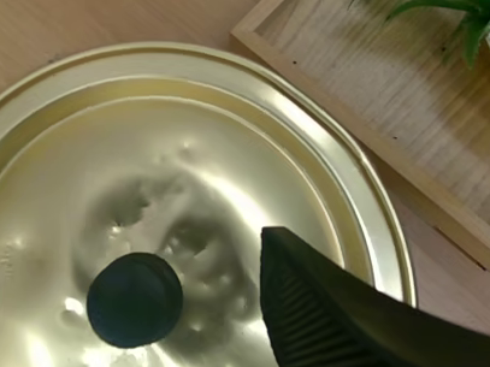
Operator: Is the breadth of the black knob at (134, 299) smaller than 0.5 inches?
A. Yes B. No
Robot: B.
